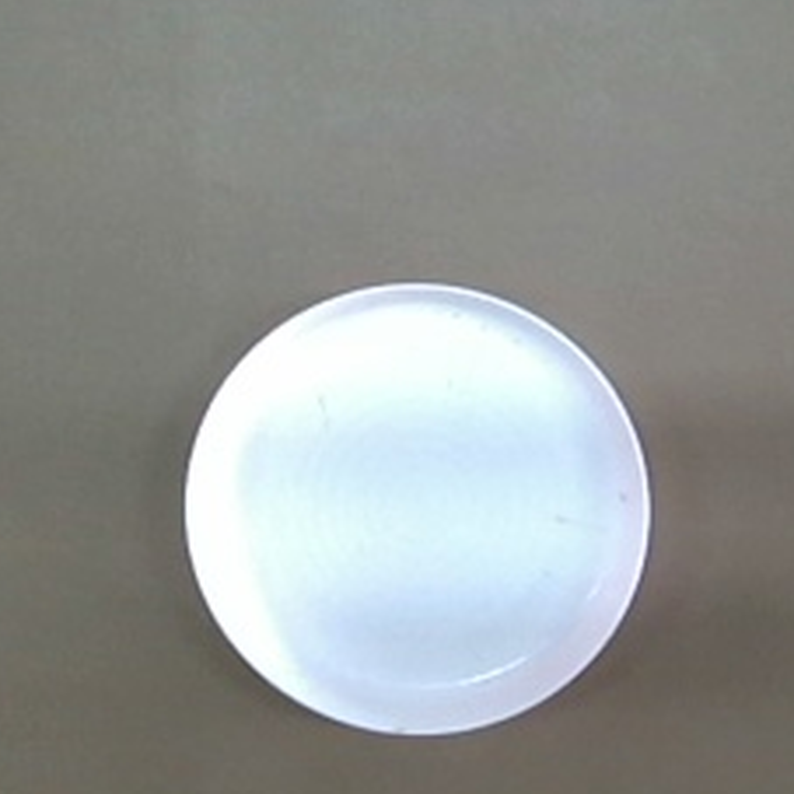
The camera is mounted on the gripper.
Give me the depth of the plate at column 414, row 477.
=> About 55.4 centimetres
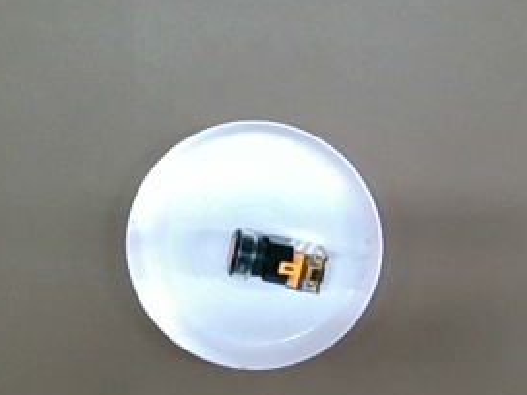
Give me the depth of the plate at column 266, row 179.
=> About 54.9 centimetres
